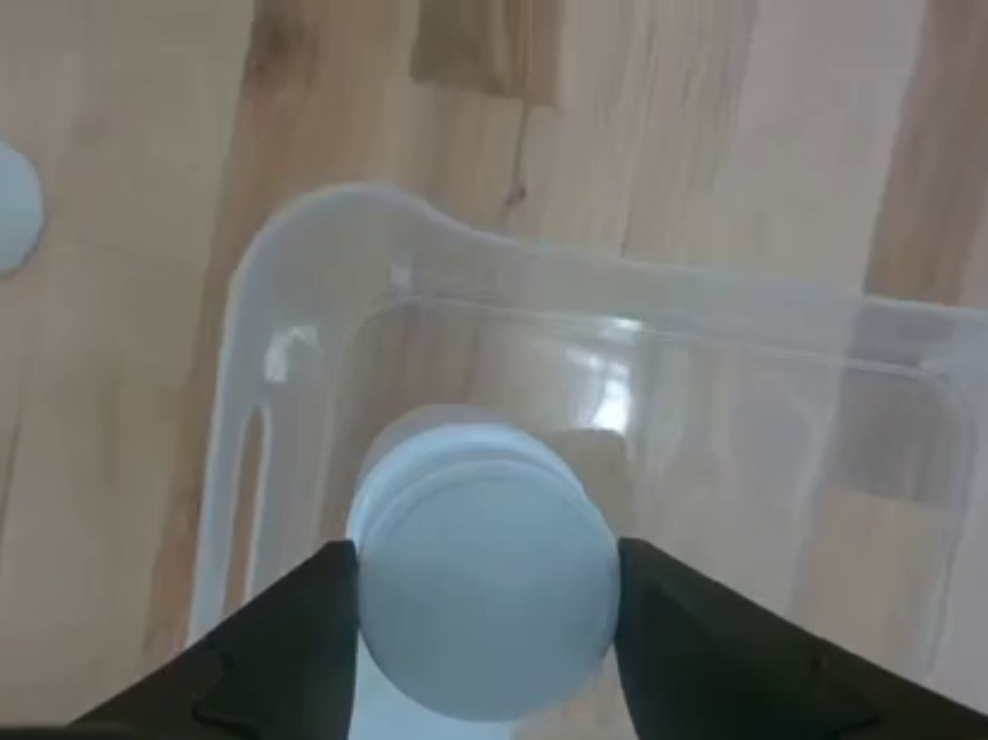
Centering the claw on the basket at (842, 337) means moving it 10.7 cm to the right and 0.8 cm up.
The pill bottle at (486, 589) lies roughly 0.6 cm from the fingertips.
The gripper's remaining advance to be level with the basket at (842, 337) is 11.2 cm.
